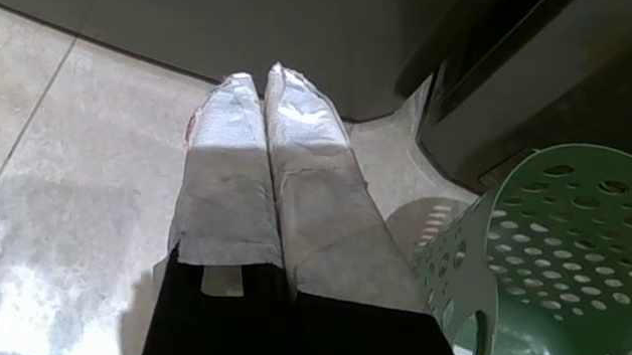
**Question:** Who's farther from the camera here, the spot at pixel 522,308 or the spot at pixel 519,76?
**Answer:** spot at pixel 522,308

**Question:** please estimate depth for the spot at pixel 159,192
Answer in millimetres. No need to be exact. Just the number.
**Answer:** 698

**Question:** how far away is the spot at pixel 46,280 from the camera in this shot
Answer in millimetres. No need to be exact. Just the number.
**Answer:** 639

